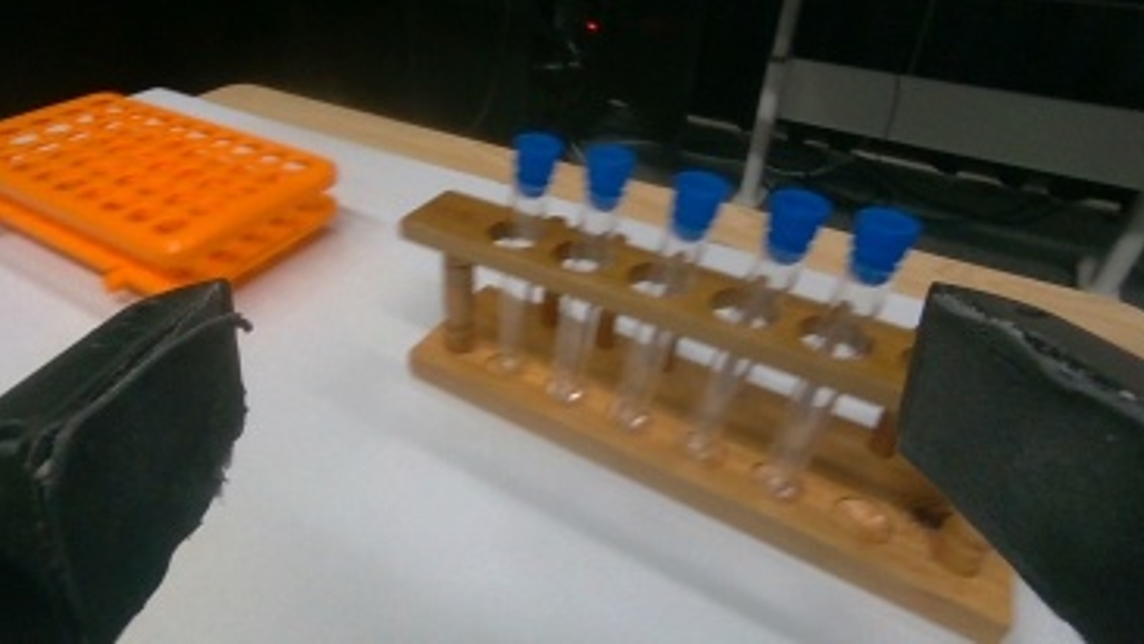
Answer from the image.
How far should the jaws open to grab the blue cap at x=795, y=207?
Answer: roughly 1.5 centimetres
The orange rack at x=167, y=198 is how far from the camera?
Answer: roughly 37.2 centimetres
Find the distance between the blue cap at x=795, y=207 and the camera.
Answer: roughly 20.3 centimetres
